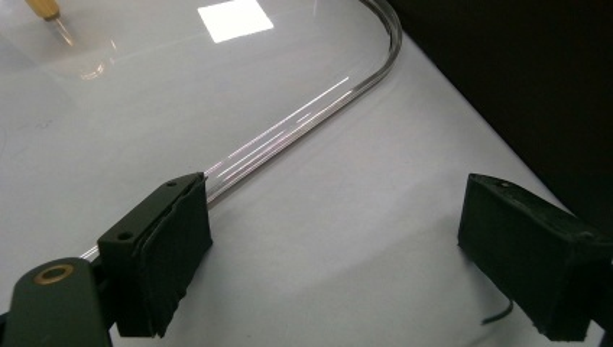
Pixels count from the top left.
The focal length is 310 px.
[request] Which object has the greater depth, the spot at (x=415, y=278) or the spot at (x=165, y=87)?
[reply] the spot at (x=165, y=87)
[request] Checking: how far is the spot at (x=127, y=140) from my camera right now?
[reply] 125 mm
[request] What's the distance from my viewpoint to the spot at (x=389, y=162)?
[reply] 120 mm
[request] Let me know the depth of the spot at (x=411, y=31).
[reply] 147 mm
[request] what's the real distance the spot at (x=389, y=162) to the spot at (x=132, y=114)
[reply] 107 mm
[request] I need the actual distance from the spot at (x=411, y=31) to the spot at (x=415, y=278), not the on-screen one.
[reply] 112 mm
